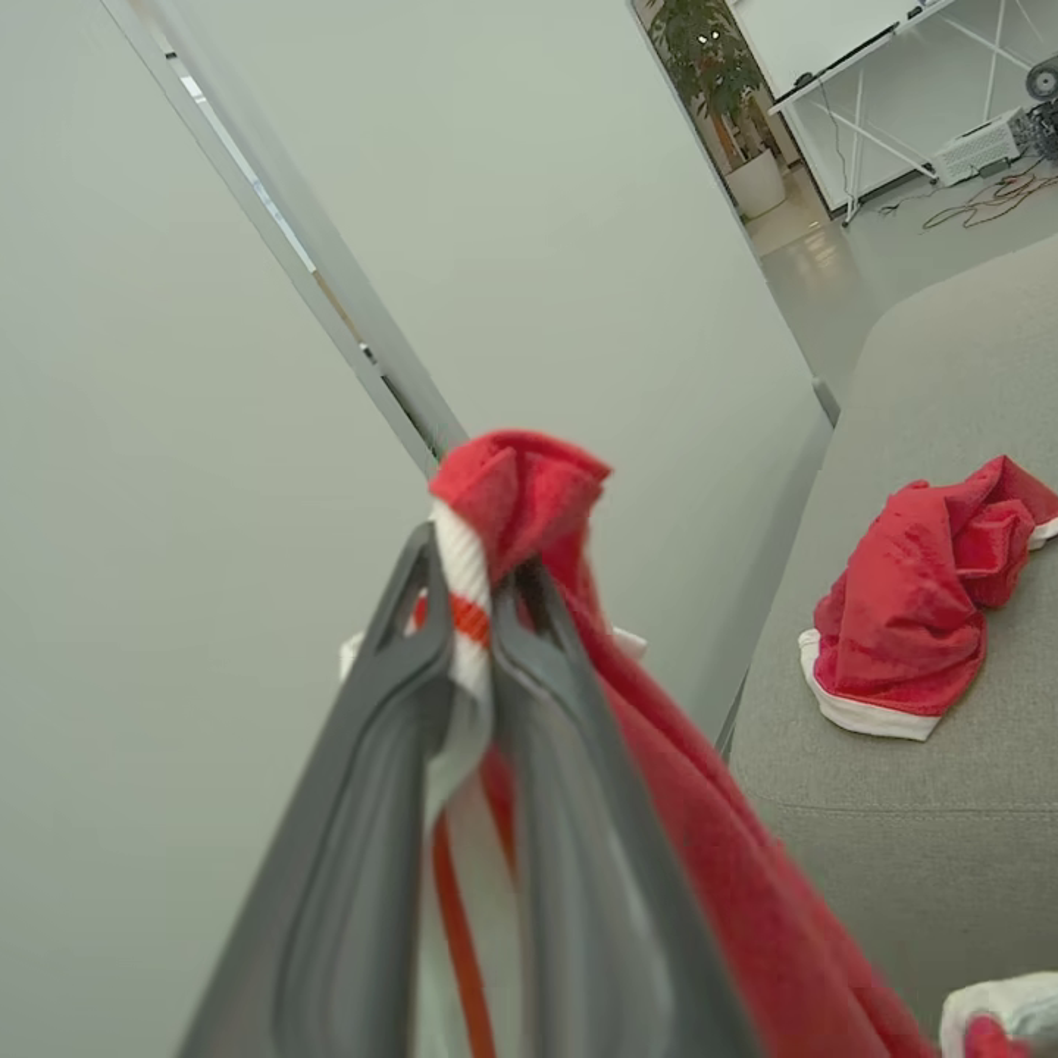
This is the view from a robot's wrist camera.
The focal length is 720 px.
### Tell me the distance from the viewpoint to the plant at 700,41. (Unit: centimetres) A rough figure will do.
From the lens, the plant at 700,41 is about 384 cm away.

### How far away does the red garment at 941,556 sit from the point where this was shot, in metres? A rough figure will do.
The depth of the red garment at 941,556 is 0.48 m.

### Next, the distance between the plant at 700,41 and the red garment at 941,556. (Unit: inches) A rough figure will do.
Straight-line distance, the plant at 700,41 to the red garment at 941,556: 171 in.

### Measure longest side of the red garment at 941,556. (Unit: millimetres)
Judging from the image, the red garment at 941,556 is about 234 mm long.

